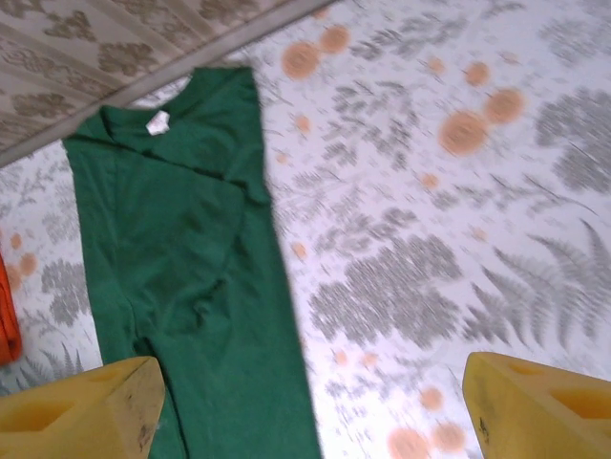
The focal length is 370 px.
Q1. I need to line up with the green t-shirt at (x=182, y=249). How far sideways (cm)?
A1. 14 cm left

Q2. side-to-side offset of the small white label from fingertips
(in cm)
A2. 18 cm left

Q3. What distance along the pointing axis separates the jaws from the green t-shirt (cm)?
A3. about 30 cm

Q4. Please report the distance between the lens and the small white label. (in cm)
A4. about 44 cm

